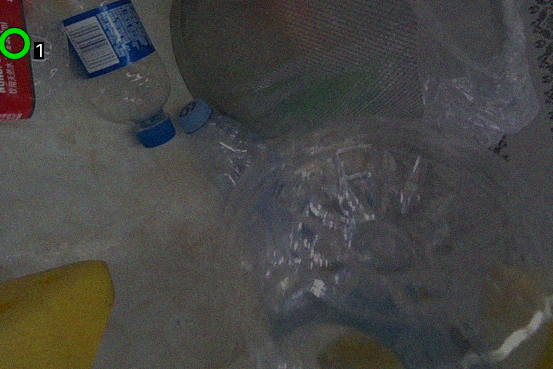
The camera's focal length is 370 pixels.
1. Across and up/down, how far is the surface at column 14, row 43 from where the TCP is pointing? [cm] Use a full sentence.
The end effector points straight at the surface at column 14, row 43 after shifting 15.7 cm to the left and 3.6 cm up.
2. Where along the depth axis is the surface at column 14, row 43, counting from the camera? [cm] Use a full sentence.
Along the camera's viewing axis, the surface at column 14, row 43 is 20.3 cm out.
